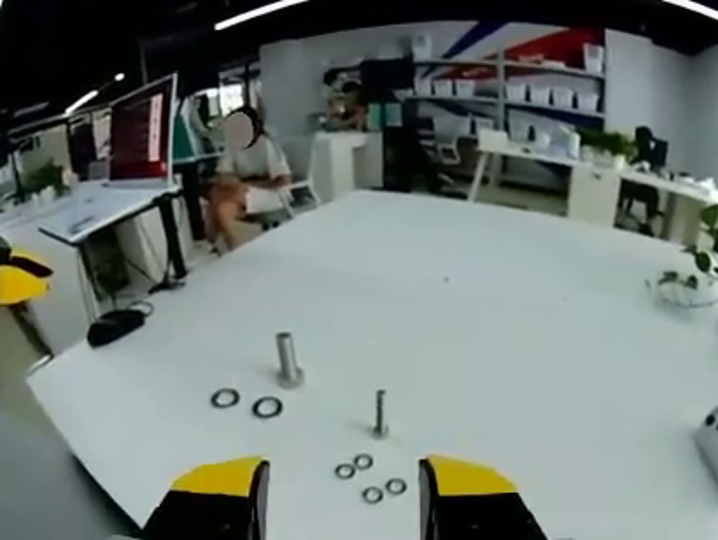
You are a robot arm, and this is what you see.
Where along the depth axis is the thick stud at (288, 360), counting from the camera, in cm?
Along the camera's viewing axis, the thick stud at (288, 360) is 39.9 centimetres out.
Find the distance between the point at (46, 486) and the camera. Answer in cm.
From the lens, the point at (46, 486) is about 24.1 centimetres away.
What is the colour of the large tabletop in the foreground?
The large tabletop is white.
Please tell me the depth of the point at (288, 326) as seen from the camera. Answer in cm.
From the viewpoint of this photo, the point at (288, 326) is 53.0 centimetres away.
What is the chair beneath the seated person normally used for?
A chair is normally used for sitting on.
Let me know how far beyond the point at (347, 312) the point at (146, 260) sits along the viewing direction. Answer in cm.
Along the optical axis, the point at (146, 260) is offset behind the point at (347, 312) by 149.9 centimetres.
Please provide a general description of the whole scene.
The photo shows an indoor workspace in which a few small metal parts and several dark rings rest on a large table, with the tips of a gripper visible at the lower edge. In the background, a person is seated near a desk with a monitor, and there are shelves holding containers along the wall. Some green plants are also visible around the room.
